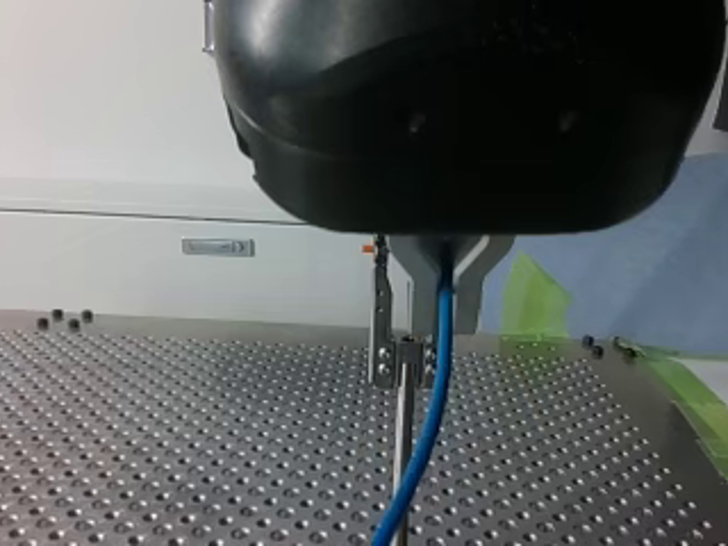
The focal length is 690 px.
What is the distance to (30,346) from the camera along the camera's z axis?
2.008 feet

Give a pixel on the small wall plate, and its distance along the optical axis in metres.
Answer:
(217, 249), 1.151 metres

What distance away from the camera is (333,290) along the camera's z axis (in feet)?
3.777

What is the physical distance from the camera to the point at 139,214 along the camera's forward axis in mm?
1152

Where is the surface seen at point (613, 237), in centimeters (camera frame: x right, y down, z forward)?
(35.9, -5.1, 98.9)

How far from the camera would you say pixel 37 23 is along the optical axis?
1.353 m

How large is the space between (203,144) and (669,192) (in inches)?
34.00

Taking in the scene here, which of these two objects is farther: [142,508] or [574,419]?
[574,419]

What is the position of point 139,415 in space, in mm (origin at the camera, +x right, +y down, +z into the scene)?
(-155, 99, 483)

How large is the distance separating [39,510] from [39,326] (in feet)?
1.077

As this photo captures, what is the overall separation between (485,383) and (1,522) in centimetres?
35.1

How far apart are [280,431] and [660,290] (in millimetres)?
621

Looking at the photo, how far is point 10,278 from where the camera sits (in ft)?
3.894

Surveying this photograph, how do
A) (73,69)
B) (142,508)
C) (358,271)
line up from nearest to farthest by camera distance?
(142,508) < (358,271) < (73,69)

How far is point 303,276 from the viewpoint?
45.28 inches

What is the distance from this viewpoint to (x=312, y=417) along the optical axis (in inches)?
19.37

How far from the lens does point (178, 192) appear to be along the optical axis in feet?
4.268

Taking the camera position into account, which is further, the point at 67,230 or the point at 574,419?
the point at 67,230
